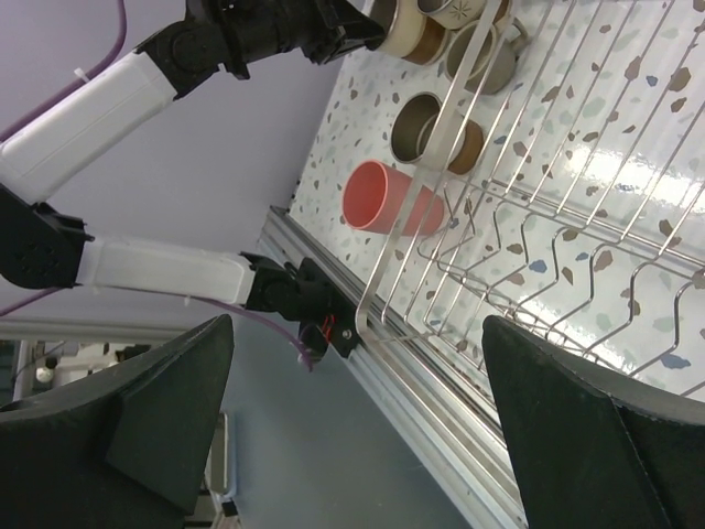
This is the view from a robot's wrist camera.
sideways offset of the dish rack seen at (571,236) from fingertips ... right: 193 millimeters
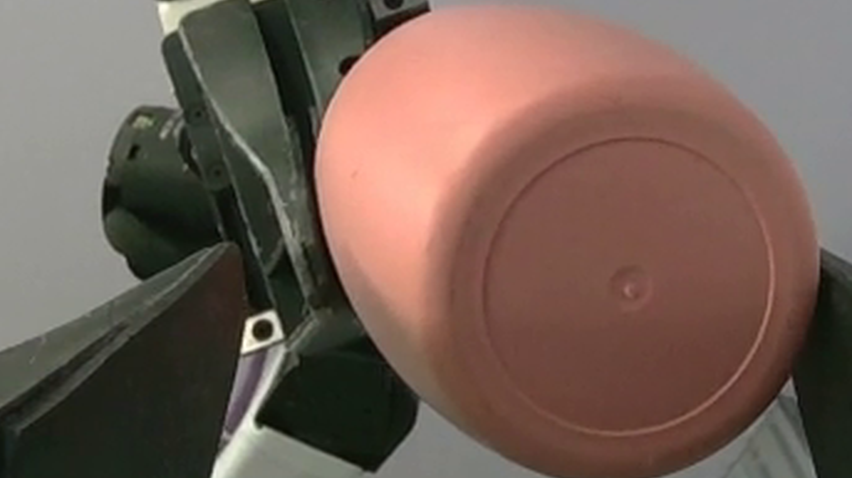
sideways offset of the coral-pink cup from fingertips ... right: 7 millimeters
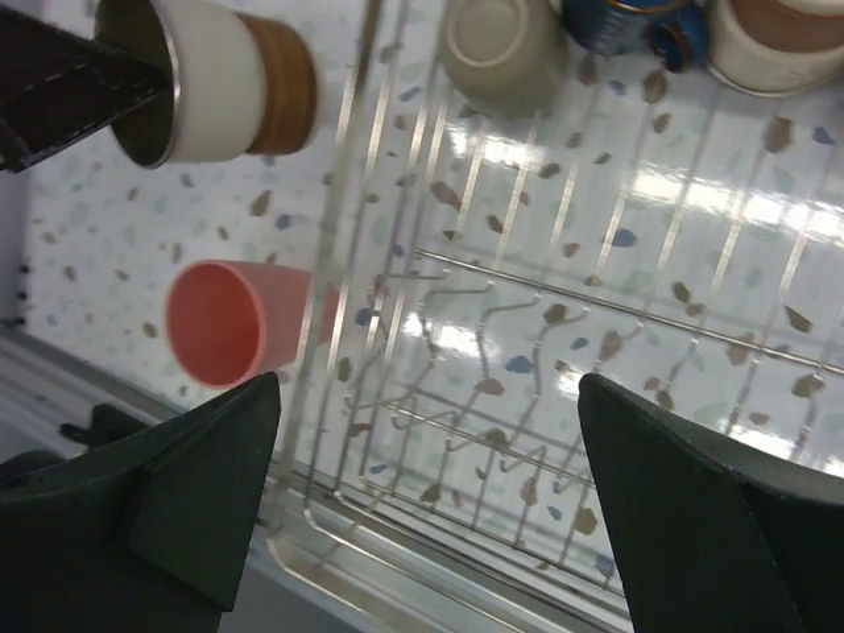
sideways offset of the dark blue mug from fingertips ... right: 84 millimeters
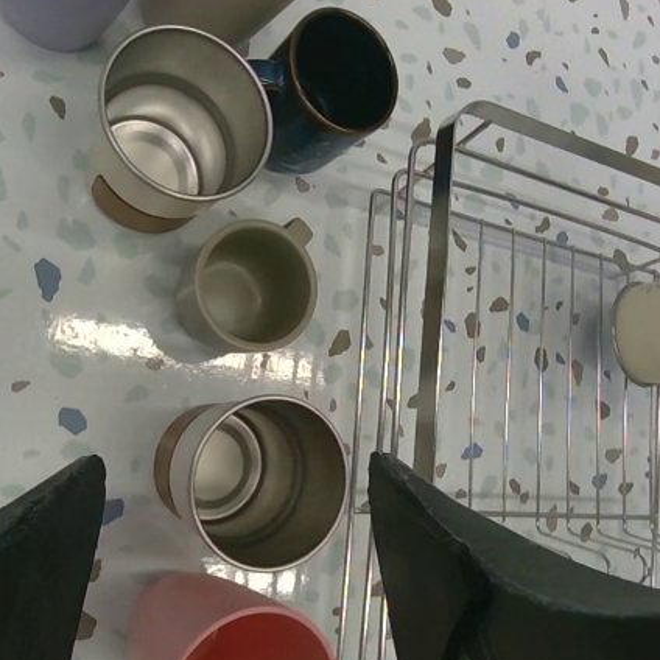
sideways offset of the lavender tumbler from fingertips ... left: 86 millimeters
